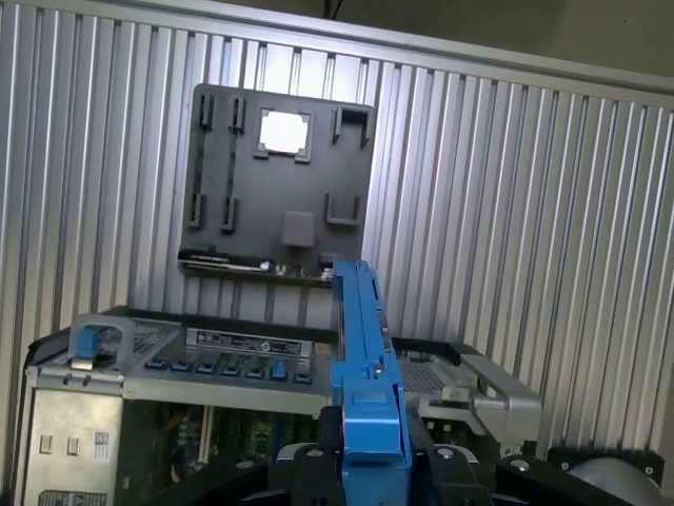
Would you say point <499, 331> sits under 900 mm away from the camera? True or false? true
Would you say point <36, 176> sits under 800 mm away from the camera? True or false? true
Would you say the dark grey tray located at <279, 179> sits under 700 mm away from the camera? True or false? true
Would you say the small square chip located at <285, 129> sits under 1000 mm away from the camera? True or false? true
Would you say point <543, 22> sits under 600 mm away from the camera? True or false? false
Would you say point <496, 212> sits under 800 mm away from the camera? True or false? true
